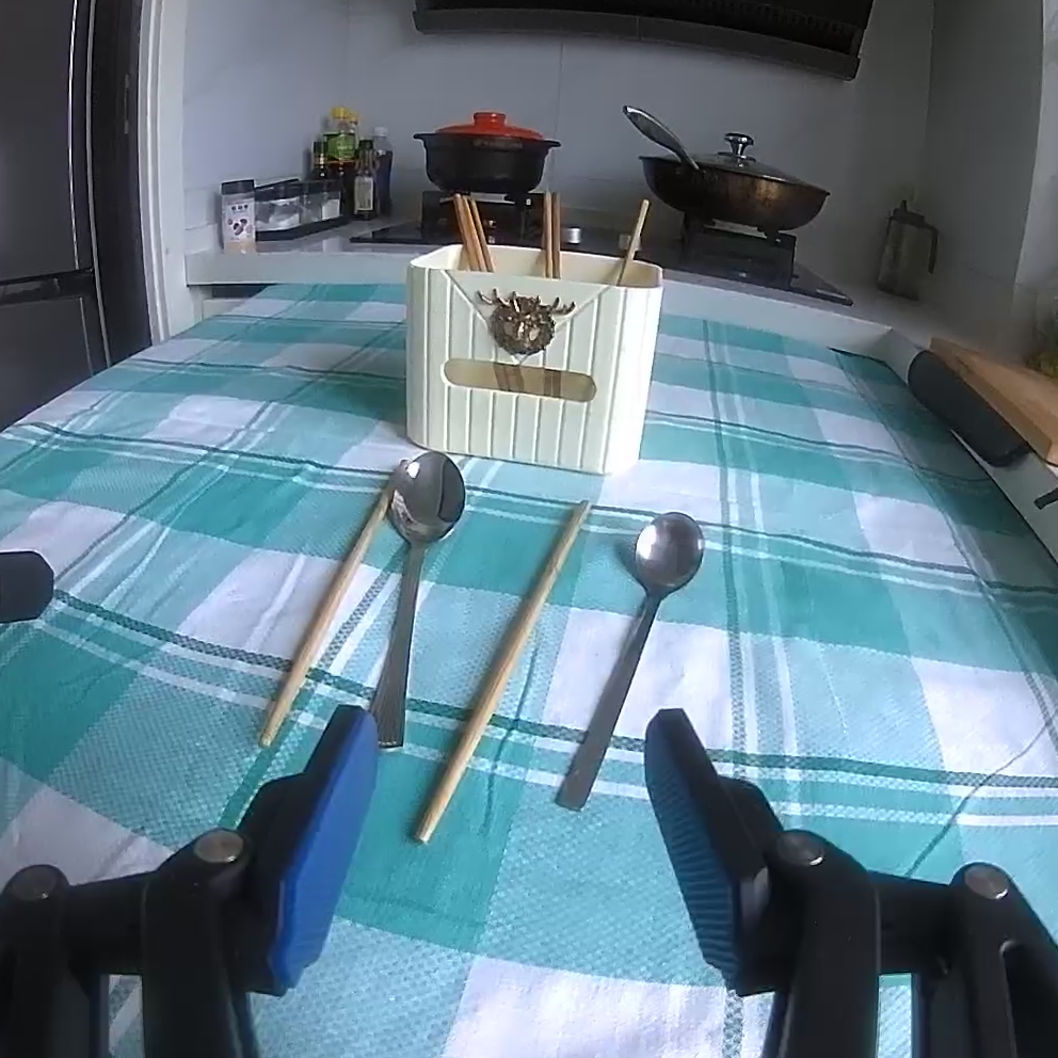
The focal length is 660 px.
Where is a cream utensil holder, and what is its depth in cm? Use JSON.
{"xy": [568, 402], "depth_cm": 40.4}
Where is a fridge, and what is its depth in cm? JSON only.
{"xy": [12, 157], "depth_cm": 75.9}
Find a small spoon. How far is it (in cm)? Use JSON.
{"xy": [426, 508], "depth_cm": 35.8}
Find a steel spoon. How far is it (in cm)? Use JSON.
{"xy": [669, 546], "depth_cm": 33.0}
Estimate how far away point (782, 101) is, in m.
1.025
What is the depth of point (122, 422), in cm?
46.8
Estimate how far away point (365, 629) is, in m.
0.288
